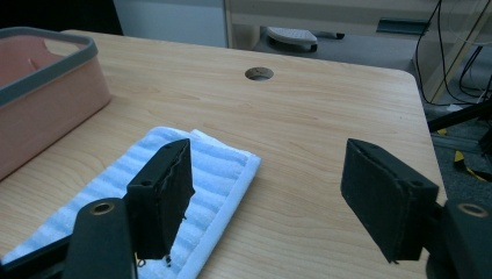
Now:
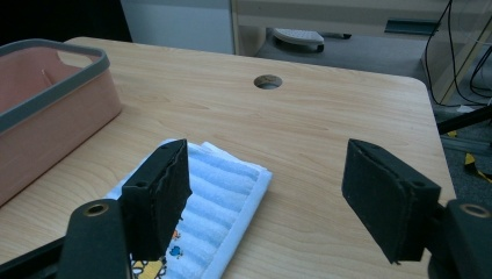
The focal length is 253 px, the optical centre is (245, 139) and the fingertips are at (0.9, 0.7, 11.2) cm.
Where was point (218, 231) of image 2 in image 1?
[205, 215]
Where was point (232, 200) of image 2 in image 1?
[220, 185]
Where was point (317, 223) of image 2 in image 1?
[305, 208]
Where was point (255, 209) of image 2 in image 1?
[243, 194]
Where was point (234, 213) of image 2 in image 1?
[222, 197]
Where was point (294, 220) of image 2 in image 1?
[282, 205]
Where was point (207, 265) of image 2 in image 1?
[193, 248]
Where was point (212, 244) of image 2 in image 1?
[199, 228]
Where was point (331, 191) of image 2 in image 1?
[320, 177]
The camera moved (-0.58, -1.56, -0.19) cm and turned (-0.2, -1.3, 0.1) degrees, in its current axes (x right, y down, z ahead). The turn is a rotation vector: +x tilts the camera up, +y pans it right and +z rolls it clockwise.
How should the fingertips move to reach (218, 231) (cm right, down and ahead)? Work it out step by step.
Match in image 1: (205, 215)
Lens distortion: small
Without the rotation = (205, 215) rotated by (0.2, 1.3, -0.1) degrees = (211, 214)
Disparity in y = 214 - 231 = -17 px
Pixels from centre = 214 - 139 = 75 px
Depth = (focal length * move down - pixels from centre * move ahead) / disparity = (253 * (-1.56) - 75 * (-0.19)) / (-17) = (-394.68 - (-14.25)) / (-17) = -380.43 / (-17) = 22.4 cm
Right of the camera = (x - centre x) * depth / focal length = (218 - 245) * 22.4 / 253 = -2.4 cm
Down from the camera = (y - centre y) * depth / focal length = (231 - 139) * 22.4 / 253 = 8.1 cm
Offset = (right, down, depth) - fingertips = (-2.4, 8.1, 22.4) - (0.9, 0.7, 11.2) = (-3.3, 7.4, 11.2) cm
Is that point where the fingertips would close? no
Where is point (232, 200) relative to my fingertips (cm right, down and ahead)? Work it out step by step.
Match in image 1: (220, 185)
Lens distortion: small
Without the rotation = (220, 185) rotated by (0.2, 1.3, -0.1) degrees = (226, 184)
Disparity in y = 184 - 200 = -16 px
Pixels from centre = 184 - 139 = 45 px
Depth = (focal length * move down - pixels from centre * move ahead) / disparity = (253 * (-1.56) - 45 * (-0.19)) / (-16) = (-394.68 - (-8.55)) / (-16) = -386.13 / (-16) = 24.1 cm
Right of the camera = (x - centre x) * depth / focal length = (232 - 245) * 24.1 / 253 = -1.2 cm
Down from the camera = (y - centre y) * depth / focal length = (200 - 139) * 24.1 / 253 = 5.8 cm
Offset = (right, down, depth) - fingertips = (-1.2, 5.8, 24.1) - (0.9, 0.7, 11.2) = (-2.1, 5.1, 12.9) cm
Is that point where the fingertips would close? no
